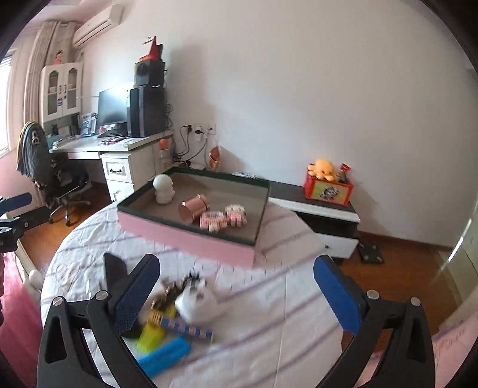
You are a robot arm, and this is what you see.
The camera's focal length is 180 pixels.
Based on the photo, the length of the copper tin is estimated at 6.5 cm.
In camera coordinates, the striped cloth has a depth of 18.4 cm.
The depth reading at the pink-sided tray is 29.9 cm.
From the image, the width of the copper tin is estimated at 3.8 cm.
